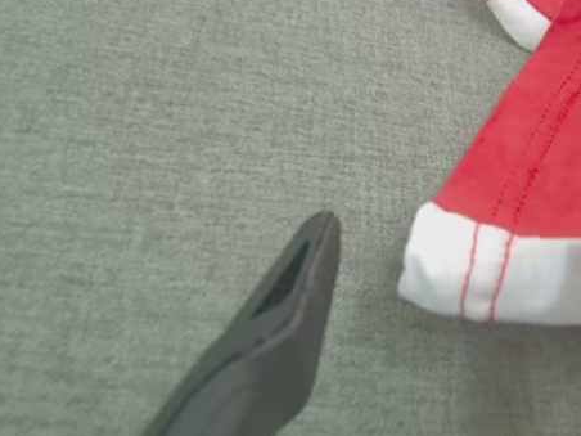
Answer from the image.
[request] please estimate depth for point (201, 120)
Report lengths in centimetres. Format: JSON
[reply] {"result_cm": 15.4}
[request] please estimate depth for point (440, 99)
Report lengths in centimetres. Format: JSON
[reply] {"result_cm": 16.6}
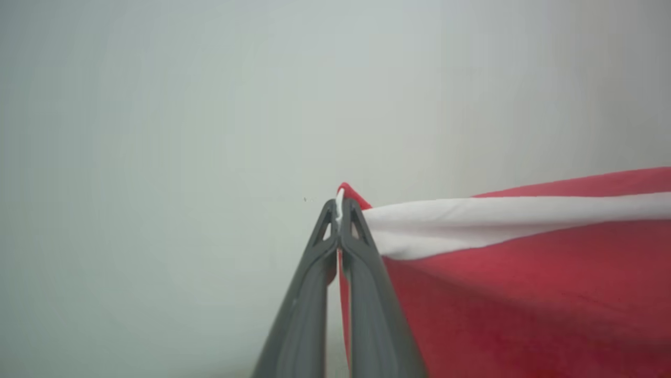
[request] please estimate depth for point (288, 79)
Report lengths in centimetres. Format: JSON
[reply] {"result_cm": 55.5}
[request] please estimate depth for point (223, 216)
Report lengths in centimetres. Format: JSON
[reply] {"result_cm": 55.9}
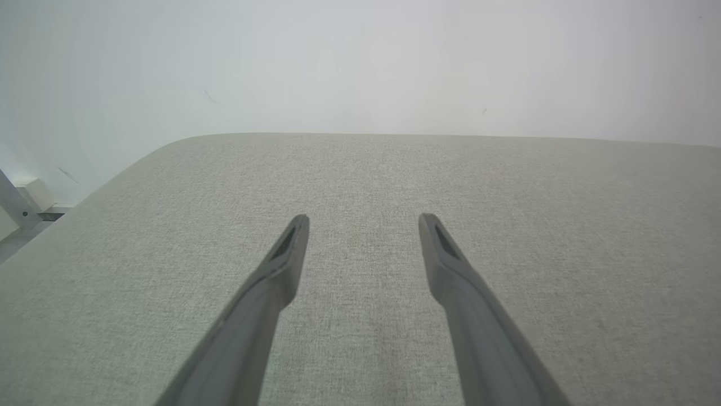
[request] please estimate depth for point (169, 135)
Report lengths in centimetres. Format: JSON
[reply] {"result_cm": 63.6}
[request] please estimate depth for point (383, 95)
Report lengths in centimetres. Format: JSON
[reply] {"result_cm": 59.2}
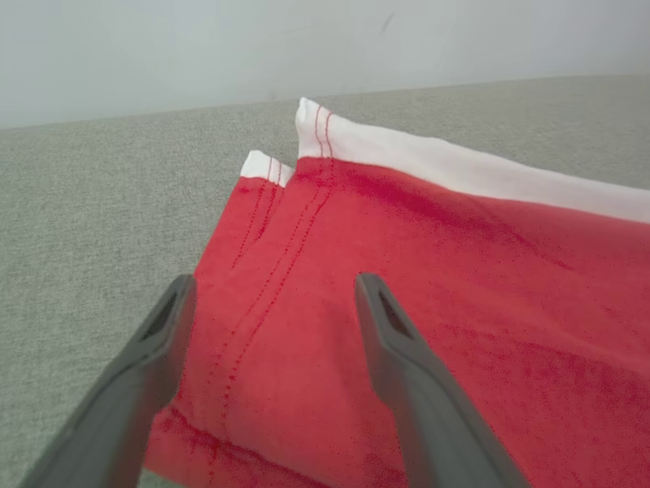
[request] please estimate depth for point (159, 25)
Report lengths in centimetres. Format: JSON
[reply] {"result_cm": 38.3}
[request] please estimate depth for point (398, 163)
Report lengths in centimetres. Format: JSON
[reply] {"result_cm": 18.8}
